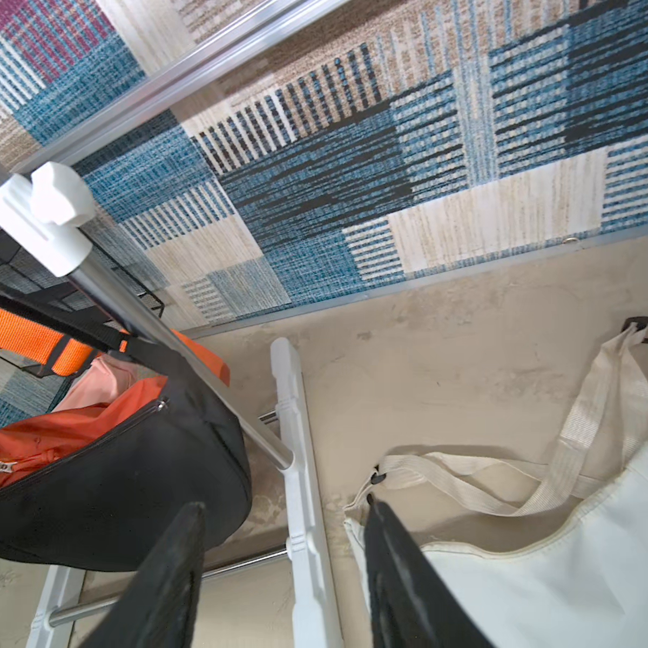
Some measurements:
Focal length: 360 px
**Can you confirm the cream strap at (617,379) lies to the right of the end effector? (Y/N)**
Y

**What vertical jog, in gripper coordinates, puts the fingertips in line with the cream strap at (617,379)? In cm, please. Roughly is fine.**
Shift 13 centimetres down.

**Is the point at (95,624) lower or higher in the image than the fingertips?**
In the image, the point at (95,624) appears lower than the fingertips.

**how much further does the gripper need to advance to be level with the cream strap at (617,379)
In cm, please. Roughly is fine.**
About 25 centimetres, forward only.

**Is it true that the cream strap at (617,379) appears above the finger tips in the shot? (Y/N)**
Y.

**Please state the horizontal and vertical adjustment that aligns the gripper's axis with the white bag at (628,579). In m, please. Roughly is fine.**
Shift 0.26 metres to the right and 0.20 metres down.

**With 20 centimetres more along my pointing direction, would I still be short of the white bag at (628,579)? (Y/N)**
N

